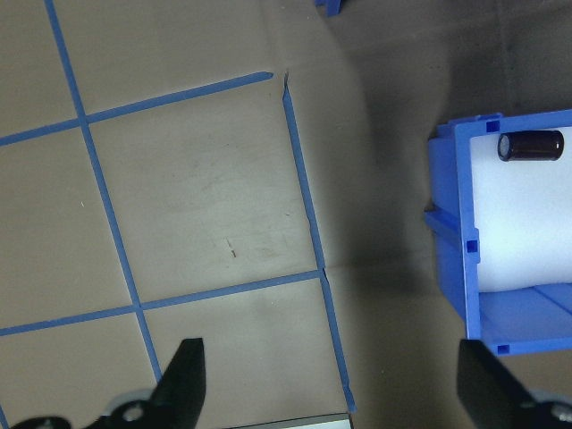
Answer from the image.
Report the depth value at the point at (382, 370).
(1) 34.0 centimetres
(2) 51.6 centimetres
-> (2) 51.6 centimetres
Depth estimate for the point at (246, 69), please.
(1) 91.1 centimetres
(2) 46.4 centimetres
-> (2) 46.4 centimetres
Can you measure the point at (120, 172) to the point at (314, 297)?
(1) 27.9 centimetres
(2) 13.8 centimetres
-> (1) 27.9 centimetres
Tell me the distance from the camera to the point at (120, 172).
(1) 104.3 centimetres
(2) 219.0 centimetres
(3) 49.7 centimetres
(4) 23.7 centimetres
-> (3) 49.7 centimetres
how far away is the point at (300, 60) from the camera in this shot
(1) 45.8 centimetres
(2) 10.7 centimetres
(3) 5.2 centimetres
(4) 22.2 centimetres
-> (1) 45.8 centimetres
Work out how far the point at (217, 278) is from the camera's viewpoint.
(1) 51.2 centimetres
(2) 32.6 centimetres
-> (1) 51.2 centimetres
